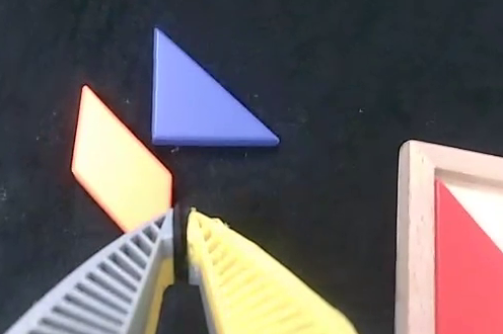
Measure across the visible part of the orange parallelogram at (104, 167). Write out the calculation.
Actual span: about 2.7 cm
Opposite edges: (83, 187), (136, 138)
Apparent span = sqrt((136 - 83)^2 + (187 - 138)^2) = 72 px
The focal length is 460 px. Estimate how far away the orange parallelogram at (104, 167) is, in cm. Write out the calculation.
Distance from the camera = focal length * actual span / apparent span = 460 * 2.7 / 72 = 17.2 cm
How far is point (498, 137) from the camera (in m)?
0.194
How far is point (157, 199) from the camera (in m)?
0.168
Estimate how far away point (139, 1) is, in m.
0.204
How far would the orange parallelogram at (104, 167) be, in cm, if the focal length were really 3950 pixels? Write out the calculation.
Distance from the camera = focal length * actual span / apparent span = 3950 * 2.7 / 72 = 148.1 cm
